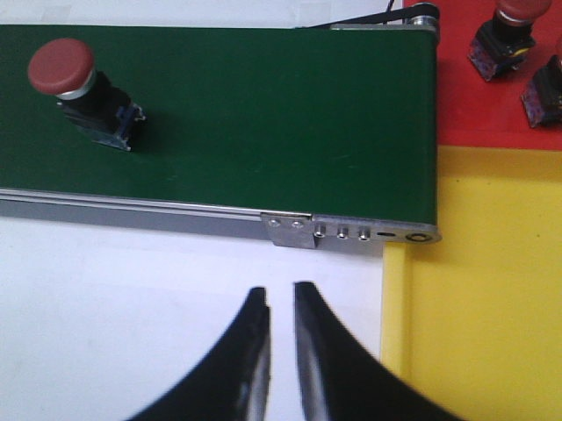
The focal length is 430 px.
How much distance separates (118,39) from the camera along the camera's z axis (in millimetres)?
347

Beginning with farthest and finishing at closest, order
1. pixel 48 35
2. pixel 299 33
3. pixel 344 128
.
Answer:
pixel 48 35 > pixel 299 33 > pixel 344 128

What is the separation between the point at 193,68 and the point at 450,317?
259 mm

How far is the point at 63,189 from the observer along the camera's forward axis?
0.30 m

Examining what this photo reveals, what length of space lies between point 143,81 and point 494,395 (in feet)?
1.08

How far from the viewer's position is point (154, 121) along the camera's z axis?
1.034 feet

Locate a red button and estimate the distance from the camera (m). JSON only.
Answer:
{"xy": [75, 88], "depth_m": 0.242}

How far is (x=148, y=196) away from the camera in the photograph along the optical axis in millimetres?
293

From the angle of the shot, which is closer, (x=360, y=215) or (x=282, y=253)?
(x=360, y=215)

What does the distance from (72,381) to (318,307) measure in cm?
29.9

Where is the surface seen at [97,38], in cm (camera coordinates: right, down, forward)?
(-14.4, -13.0, 35.0)

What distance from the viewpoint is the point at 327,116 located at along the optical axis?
30.0 cm

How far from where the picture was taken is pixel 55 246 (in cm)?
36.7

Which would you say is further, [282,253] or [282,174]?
[282,253]

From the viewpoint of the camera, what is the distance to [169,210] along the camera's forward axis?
29.5cm

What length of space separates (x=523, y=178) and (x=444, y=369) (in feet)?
0.51

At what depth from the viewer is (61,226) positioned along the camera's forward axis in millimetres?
372

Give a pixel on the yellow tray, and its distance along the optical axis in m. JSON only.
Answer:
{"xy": [491, 281], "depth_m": 0.310}

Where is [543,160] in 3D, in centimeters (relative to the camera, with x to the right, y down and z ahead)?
(19.3, -2.9, 31.8)

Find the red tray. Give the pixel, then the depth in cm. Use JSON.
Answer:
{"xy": [475, 106], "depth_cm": 36.4}
